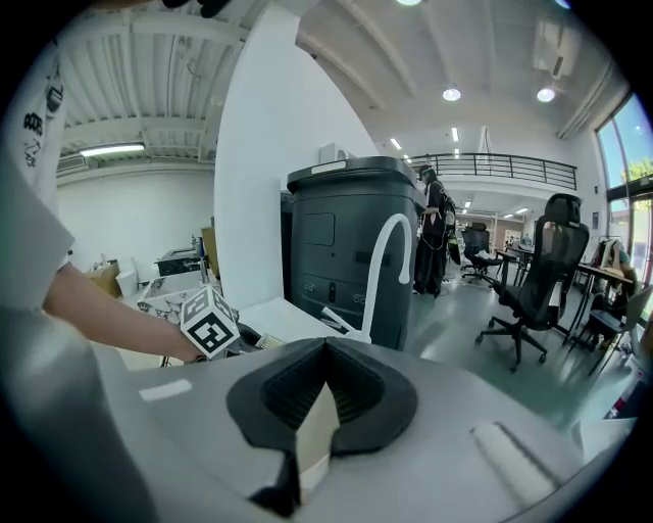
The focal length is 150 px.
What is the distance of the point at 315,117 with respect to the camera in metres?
1.475

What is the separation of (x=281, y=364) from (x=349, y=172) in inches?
19.64

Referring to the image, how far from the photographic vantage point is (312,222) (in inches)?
23.22

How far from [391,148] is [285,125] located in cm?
501.5

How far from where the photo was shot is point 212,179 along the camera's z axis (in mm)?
2594

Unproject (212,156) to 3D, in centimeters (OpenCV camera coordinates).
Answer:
(-216.9, -198.5, 217.6)

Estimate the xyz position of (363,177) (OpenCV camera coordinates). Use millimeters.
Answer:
(115, -269, 448)

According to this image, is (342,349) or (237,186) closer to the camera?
(342,349)

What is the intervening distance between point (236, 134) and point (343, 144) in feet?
6.465

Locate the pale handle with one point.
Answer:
[316,423]

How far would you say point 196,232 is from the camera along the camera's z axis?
2.578 m

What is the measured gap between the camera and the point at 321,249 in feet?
1.925

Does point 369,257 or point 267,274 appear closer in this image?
point 369,257

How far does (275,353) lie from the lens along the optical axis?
78 millimetres

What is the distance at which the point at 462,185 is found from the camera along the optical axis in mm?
3454

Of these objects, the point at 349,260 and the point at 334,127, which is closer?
the point at 349,260

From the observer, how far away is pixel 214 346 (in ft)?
0.577

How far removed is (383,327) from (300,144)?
1.831 m
